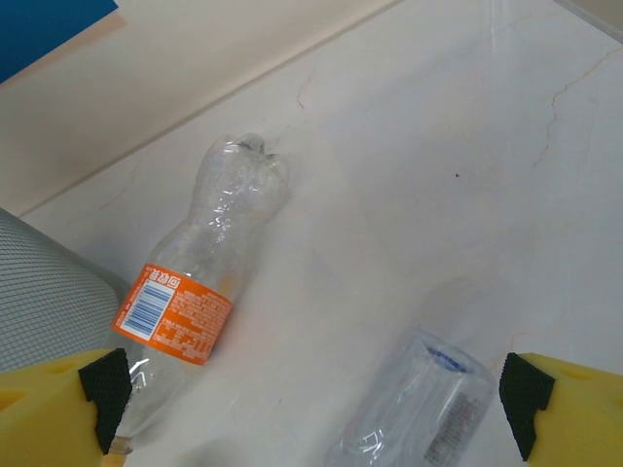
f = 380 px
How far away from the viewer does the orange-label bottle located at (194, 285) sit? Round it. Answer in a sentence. Seen from the camera, the orange-label bottle located at (194, 285) lies at a depth of 26 centimetres.
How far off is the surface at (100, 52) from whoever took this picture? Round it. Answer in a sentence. The surface at (100, 52) lies at roughly 41 centimetres from the camera.
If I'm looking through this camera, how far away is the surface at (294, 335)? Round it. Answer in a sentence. The range from the camera to the surface at (294, 335) is 27 centimetres.
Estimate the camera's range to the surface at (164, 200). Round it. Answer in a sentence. In camera coordinates, the surface at (164, 200) has a depth of 41 centimetres.
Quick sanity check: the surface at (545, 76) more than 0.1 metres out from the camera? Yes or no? Yes
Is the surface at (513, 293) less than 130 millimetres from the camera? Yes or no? No
